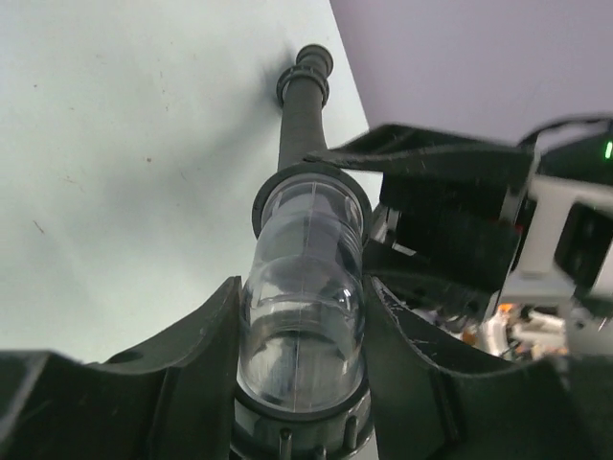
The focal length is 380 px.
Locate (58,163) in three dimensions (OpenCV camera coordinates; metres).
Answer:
(-0.176, -0.049, 0.261)

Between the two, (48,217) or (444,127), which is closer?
(48,217)

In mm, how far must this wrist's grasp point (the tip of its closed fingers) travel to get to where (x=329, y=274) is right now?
21

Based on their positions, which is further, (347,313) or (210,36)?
(210,36)

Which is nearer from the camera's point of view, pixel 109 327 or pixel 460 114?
pixel 109 327

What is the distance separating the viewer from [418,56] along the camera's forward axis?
0.720 m

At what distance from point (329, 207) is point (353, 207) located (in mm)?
21

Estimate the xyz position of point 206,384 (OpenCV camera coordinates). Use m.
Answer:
(-0.022, 0.033, 0.080)

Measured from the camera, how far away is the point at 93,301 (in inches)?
10.56

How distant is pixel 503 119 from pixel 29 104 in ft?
2.406

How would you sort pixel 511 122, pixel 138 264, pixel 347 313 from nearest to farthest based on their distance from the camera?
pixel 347 313, pixel 138 264, pixel 511 122

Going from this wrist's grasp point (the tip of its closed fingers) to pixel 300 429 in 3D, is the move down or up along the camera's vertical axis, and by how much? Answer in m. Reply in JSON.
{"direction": "down", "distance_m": 0.041}

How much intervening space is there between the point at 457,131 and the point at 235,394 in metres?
0.758

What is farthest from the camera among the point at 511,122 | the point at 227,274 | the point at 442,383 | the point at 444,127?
the point at 444,127

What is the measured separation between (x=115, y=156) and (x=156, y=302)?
122mm

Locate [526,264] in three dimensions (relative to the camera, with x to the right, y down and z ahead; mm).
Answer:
(130, 19, 225)

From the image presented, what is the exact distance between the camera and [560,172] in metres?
0.245

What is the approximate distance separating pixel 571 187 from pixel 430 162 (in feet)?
0.264

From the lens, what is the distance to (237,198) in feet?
1.342

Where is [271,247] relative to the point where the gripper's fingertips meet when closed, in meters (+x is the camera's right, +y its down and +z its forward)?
(-0.014, -0.012, 0.003)

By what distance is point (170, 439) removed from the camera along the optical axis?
63 mm

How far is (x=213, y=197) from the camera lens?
0.379m

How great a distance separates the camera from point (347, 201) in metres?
0.196

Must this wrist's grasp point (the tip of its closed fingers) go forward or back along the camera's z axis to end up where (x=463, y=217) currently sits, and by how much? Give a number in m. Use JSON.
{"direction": "forward", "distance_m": 0.082}

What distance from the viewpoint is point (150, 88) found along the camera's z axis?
0.333 metres

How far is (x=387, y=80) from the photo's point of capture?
76.4 centimetres

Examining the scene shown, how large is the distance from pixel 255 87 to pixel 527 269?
0.366 metres
